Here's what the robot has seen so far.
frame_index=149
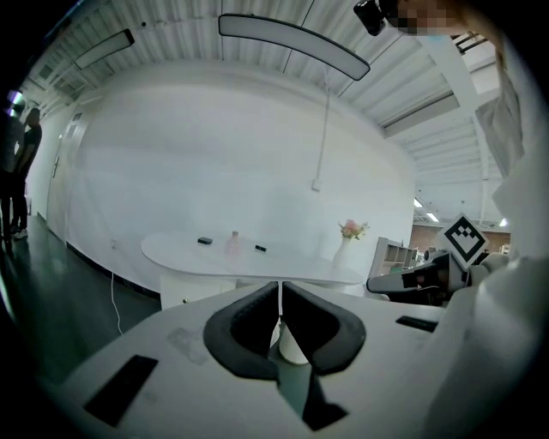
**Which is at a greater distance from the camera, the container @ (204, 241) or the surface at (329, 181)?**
the surface at (329, 181)

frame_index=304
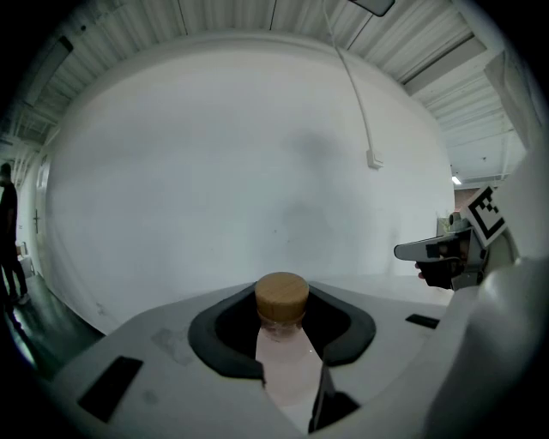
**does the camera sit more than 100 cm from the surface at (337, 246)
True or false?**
false

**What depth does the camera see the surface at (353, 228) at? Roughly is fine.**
approx. 52 cm

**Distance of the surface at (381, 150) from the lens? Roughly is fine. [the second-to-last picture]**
approx. 124 cm

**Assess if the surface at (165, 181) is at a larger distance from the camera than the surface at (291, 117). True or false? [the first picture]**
false

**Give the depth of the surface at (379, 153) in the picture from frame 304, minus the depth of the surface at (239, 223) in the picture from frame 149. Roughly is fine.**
-43 cm

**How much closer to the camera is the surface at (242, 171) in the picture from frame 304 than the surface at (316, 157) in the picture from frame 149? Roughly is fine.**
60 cm

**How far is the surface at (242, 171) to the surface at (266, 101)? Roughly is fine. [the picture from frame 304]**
approx. 34 cm

